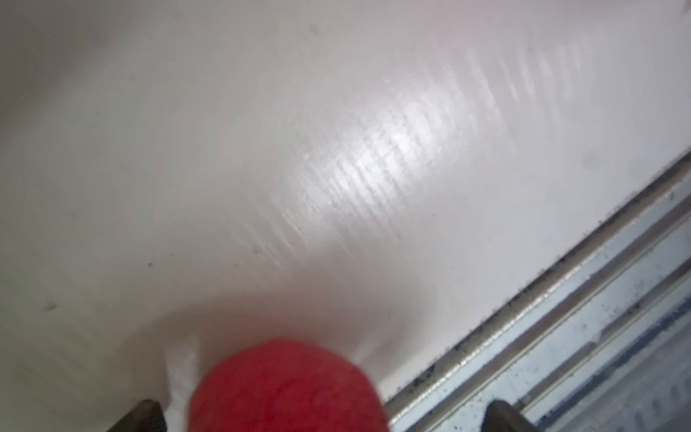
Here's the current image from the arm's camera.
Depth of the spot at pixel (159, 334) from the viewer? 3.5in
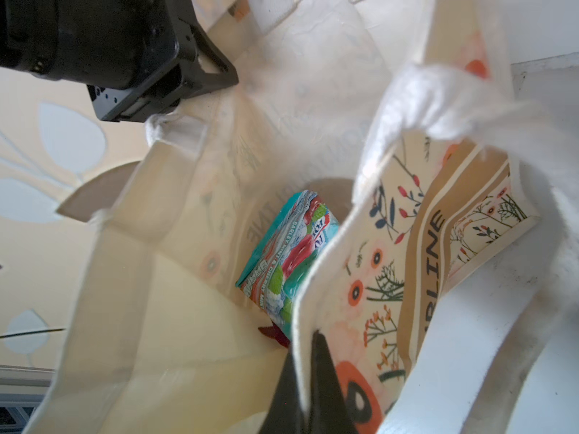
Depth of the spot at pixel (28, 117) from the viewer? 10.3in
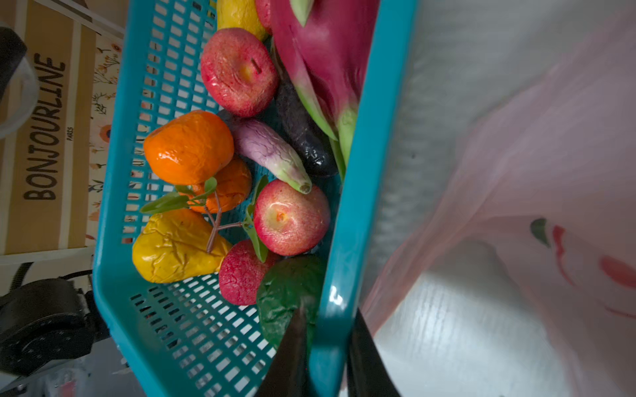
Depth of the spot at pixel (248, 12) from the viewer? 7.3in
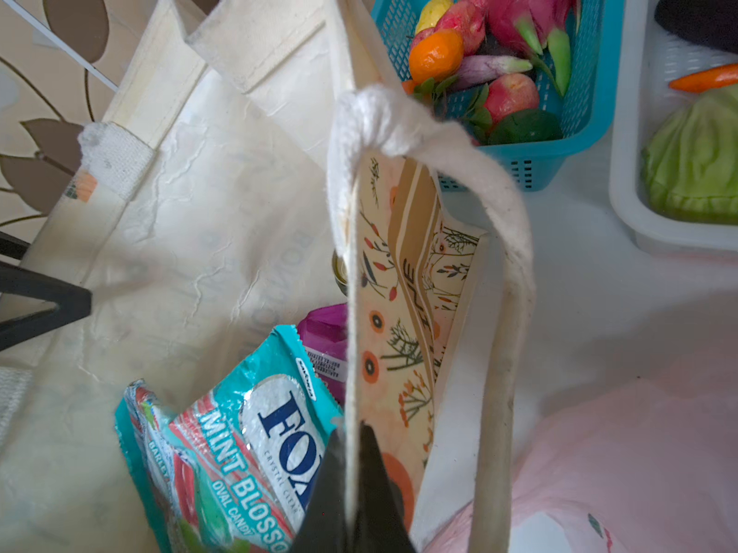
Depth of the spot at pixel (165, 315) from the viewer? 9.1in
